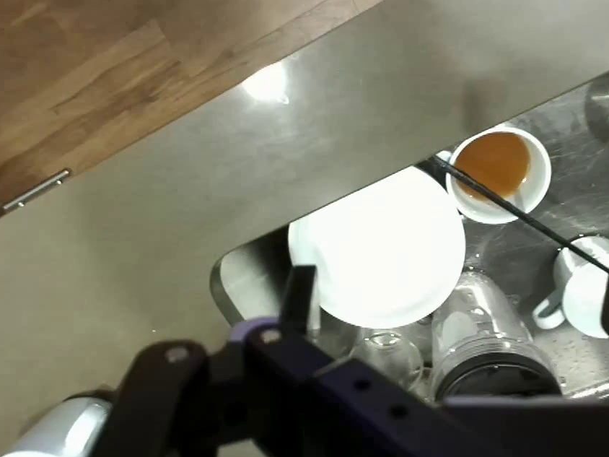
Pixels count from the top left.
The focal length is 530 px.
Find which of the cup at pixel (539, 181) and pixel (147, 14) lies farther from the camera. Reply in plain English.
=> In this photo, of the cup at pixel (539, 181) and pixel (147, 14), the more distant one is pixel (147, 14).
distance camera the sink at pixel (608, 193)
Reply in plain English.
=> Measured from the camera, the sink at pixel (608, 193) is 49.7 cm away.
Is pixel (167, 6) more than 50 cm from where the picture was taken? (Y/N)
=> Y.
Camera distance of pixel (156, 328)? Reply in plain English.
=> Looking through the camera, pixel (156, 328) is about 41.7 cm away.
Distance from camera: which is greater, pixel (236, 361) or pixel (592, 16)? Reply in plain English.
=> Checking pixel (236, 361) against pixel (592, 16), the farther from the camera turns out to be pixel (592, 16).
